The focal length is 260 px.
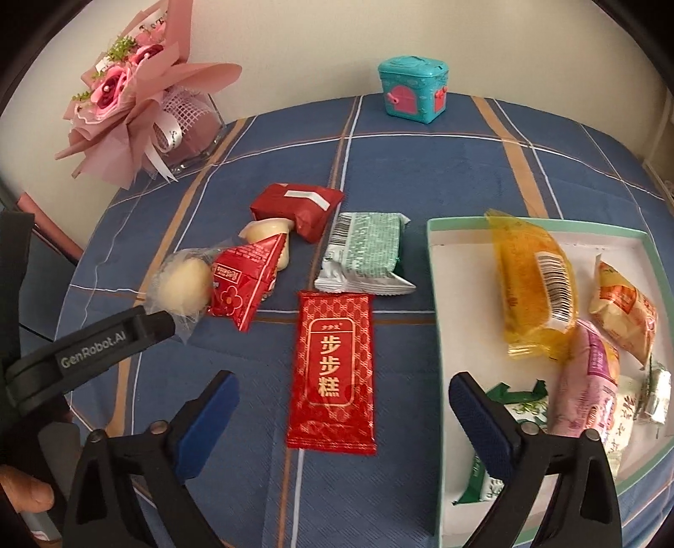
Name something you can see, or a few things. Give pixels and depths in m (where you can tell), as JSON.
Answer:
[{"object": "yellow packet", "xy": [535, 283], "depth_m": 0.123}, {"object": "glass vase", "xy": [204, 149]}, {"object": "teal toy chest", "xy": [413, 91], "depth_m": 0.239}, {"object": "green packet", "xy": [529, 406], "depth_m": 0.112}, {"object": "orange packet", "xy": [624, 312]}, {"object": "pink packet", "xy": [590, 384]}]

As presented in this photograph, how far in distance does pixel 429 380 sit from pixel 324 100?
0.450 meters

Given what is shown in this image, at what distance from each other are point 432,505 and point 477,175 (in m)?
0.291

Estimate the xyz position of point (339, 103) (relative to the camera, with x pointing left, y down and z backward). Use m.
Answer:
(0.004, -0.318, -0.341)

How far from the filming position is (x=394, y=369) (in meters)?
0.167

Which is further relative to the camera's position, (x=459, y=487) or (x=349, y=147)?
(x=349, y=147)

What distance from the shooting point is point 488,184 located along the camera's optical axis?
0.701 ft

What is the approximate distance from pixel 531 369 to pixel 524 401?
3.6cm

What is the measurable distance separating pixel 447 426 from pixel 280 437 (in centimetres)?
11.4

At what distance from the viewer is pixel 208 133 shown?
13.59 inches

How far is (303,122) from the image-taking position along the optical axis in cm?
32.6

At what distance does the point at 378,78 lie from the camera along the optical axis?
316mm

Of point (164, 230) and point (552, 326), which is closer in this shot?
point (552, 326)

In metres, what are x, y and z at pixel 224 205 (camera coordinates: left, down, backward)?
(0.140, -0.110, -0.276)

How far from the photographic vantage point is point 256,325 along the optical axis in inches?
7.92

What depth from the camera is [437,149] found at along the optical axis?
0.805 feet

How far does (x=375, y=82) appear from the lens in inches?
12.76

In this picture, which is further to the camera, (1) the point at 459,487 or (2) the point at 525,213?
(2) the point at 525,213
